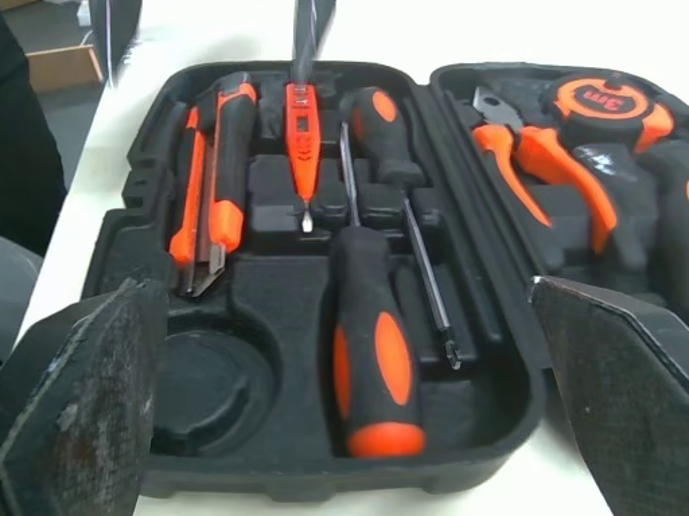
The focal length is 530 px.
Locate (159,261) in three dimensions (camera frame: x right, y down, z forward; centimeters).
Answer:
(-7.0, 0.1, 19.7)

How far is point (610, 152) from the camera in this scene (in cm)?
26.6

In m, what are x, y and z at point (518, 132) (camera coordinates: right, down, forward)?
(0.091, -0.066, 0.279)

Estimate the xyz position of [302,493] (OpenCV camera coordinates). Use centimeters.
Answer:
(-1.1, 6.3, 14.2)

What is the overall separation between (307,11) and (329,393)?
6.99 inches

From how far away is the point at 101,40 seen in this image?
20.5 cm

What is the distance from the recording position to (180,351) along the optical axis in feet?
0.561

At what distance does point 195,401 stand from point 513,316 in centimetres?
10.6

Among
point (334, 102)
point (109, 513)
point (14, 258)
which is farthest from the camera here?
point (14, 258)

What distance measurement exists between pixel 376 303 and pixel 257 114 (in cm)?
14.5

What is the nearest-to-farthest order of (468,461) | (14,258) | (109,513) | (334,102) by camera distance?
1. (109,513)
2. (468,461)
3. (334,102)
4. (14,258)

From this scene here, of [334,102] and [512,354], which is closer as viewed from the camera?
[512,354]

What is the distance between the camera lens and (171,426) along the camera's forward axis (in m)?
0.153

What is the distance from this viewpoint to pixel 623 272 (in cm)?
21.3

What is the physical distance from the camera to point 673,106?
29.5cm

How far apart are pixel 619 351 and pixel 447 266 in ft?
0.447

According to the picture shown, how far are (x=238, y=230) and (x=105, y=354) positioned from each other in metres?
0.147

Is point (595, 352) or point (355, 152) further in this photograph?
point (355, 152)

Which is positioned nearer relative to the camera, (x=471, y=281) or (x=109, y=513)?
(x=109, y=513)

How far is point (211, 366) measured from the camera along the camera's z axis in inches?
6.63

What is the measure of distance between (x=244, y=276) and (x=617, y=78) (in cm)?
25.7

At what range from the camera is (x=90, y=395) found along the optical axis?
0.209 ft

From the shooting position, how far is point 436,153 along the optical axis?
0.829ft
